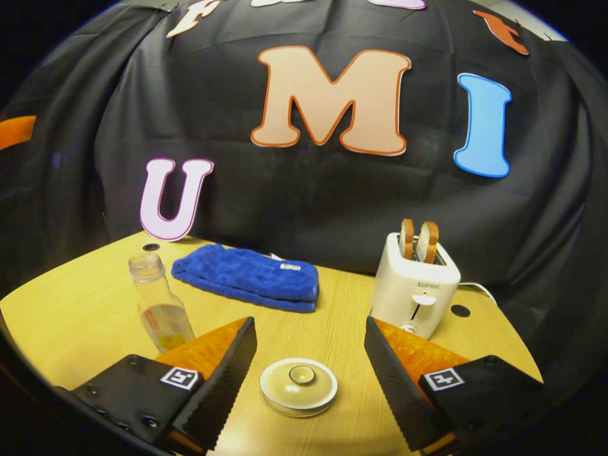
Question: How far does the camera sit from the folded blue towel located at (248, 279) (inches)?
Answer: 18.2 inches

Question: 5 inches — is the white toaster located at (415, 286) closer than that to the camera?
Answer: no

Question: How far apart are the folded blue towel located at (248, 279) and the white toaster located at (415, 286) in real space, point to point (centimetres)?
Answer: 32.7 centimetres

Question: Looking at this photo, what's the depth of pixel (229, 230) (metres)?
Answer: 0.689 metres

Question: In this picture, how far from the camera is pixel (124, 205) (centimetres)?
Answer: 62.9 centimetres

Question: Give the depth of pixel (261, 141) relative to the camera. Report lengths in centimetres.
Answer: 54.6 centimetres

